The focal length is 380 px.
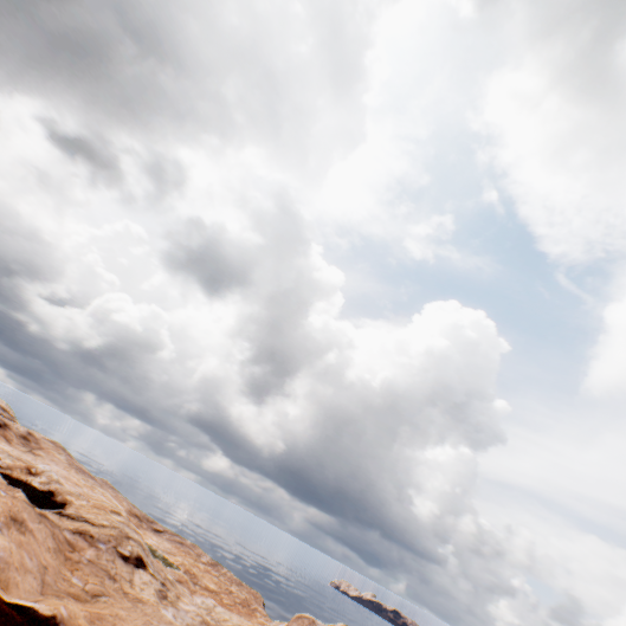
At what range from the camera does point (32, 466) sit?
37864 millimetres

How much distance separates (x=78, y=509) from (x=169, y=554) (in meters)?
20.1

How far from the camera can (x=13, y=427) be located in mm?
47163

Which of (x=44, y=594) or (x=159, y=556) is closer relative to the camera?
(x=44, y=594)

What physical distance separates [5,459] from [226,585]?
30336mm

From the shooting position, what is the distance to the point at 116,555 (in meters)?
31.2

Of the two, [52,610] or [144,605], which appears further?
[144,605]

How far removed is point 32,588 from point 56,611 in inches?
182

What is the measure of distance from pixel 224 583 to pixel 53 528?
30.8 m

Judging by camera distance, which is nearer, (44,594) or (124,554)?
(44,594)

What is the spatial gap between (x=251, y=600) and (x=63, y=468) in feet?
94.9

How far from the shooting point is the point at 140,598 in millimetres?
29009

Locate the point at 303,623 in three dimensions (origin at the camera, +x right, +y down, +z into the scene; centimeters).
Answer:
(-71, 3095, 3858)

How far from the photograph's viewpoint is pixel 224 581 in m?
51.2

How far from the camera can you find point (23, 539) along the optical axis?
24249 mm

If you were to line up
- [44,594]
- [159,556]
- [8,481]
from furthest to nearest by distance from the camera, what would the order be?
[159,556] → [8,481] → [44,594]

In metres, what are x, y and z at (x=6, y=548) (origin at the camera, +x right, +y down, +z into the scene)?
(-16.75, 12.95, 22.24)

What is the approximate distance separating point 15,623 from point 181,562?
34.4m

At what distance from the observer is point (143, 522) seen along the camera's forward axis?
53.9 metres

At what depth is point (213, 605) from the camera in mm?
43346

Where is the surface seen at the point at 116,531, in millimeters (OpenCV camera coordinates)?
(-16274, 18333, 33259)

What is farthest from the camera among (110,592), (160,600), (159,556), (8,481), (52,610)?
(159,556)

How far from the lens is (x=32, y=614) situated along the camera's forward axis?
19.1m
